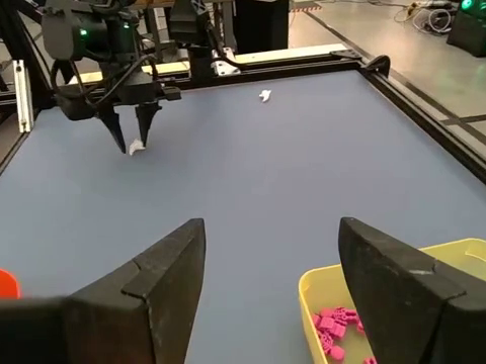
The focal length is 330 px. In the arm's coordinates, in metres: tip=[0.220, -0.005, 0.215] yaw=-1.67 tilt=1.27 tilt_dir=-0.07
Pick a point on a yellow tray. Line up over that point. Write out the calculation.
Yellow tray: pixel (471, 254)
Going straight down, the gripper lands: below the image
Gap right in the image ≈ 0.192 m
Gap up in the image ≈ 0.126 m
Image right, in the arm's axes = (cos(yaw), sin(yaw)) = (cos(-1.67), sin(-1.67)) = (-0.099, -0.995)
Image up, in the arm's axes = (-sin(yaw), cos(yaw)) = (0.995, -0.099)
Move = gap right × image right + gap up × image up = 0.192 × (-0.099, -0.995) + 0.126 × (0.995, -0.099) = (0.106, -0.204) m
Goal = tip + move = (0.220, -0.005) + (0.106, -0.204) = (0.326, -0.209) m
Length of the move = √(0.106² + (-0.204)²) = 0.230 m
Already lined up (within 0.02 m)? 0.230 ≥ 0.02, so no
